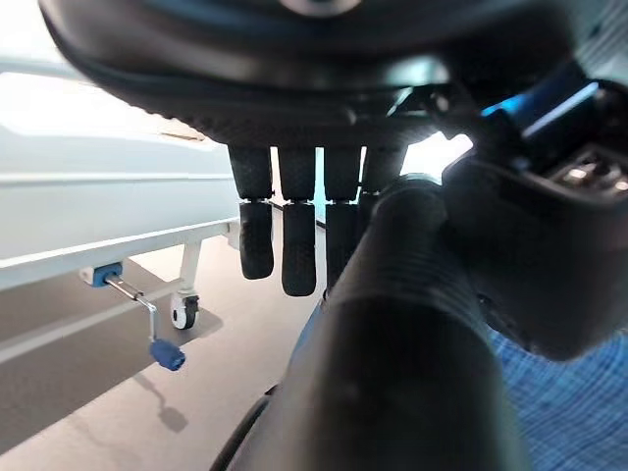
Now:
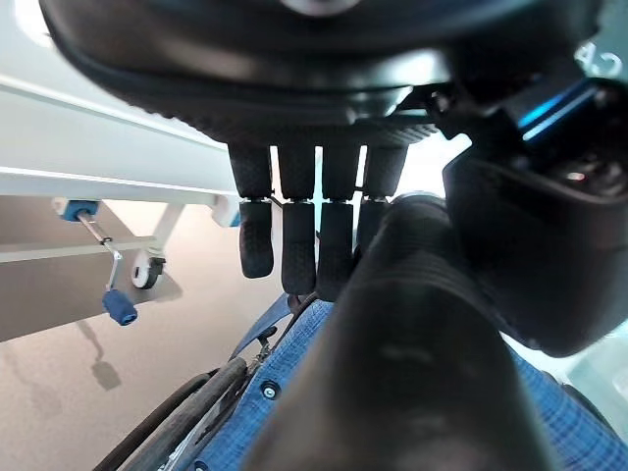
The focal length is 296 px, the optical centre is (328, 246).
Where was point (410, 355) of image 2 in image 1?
on the gripper
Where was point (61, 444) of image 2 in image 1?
out of view
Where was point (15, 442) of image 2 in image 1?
out of view
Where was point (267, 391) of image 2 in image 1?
hidden
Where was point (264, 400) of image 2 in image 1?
hidden
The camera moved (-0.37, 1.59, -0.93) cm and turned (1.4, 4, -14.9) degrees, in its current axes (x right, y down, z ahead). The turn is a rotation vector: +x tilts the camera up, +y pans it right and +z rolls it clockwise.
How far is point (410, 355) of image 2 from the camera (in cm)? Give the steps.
In image 1: it moves with the camera, so can't triangulate
Estimated depth: about 4.7 cm
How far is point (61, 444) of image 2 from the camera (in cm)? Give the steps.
In image 1: out of view, so can't triangulate
Estimated depth: about 47.7 cm
